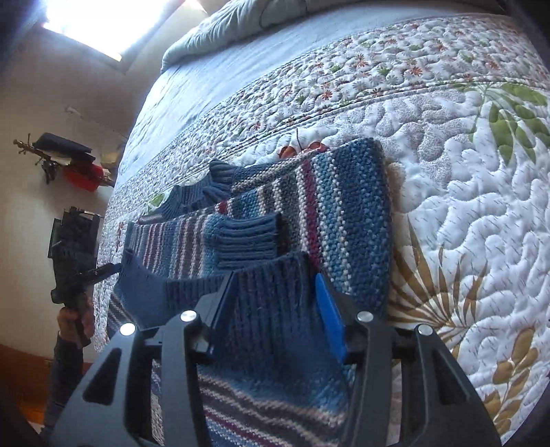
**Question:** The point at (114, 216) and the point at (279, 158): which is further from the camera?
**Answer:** the point at (114, 216)

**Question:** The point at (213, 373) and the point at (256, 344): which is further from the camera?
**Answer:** the point at (213, 373)

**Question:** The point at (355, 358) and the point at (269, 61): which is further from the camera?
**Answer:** the point at (269, 61)

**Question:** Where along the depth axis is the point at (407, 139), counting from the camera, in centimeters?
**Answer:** 12.2 cm

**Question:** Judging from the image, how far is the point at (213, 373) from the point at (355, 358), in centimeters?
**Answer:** 13.3 cm

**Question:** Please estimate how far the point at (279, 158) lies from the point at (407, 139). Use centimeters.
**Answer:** 11.8 cm

